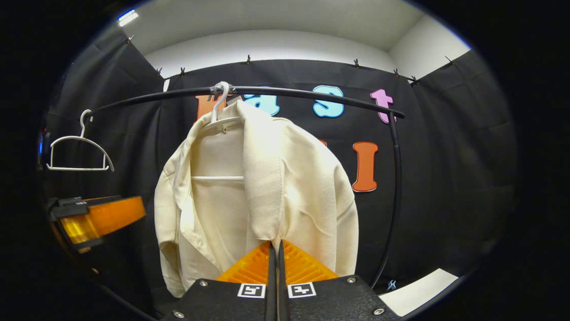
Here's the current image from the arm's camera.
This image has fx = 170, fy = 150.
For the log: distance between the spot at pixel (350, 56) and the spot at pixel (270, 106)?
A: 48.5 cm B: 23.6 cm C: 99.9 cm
C: 99.9 cm
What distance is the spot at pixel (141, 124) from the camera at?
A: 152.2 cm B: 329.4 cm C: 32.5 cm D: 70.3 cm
D: 70.3 cm
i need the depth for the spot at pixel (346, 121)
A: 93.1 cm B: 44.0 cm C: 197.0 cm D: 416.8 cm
A: 93.1 cm
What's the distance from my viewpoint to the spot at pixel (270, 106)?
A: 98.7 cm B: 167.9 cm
A: 98.7 cm
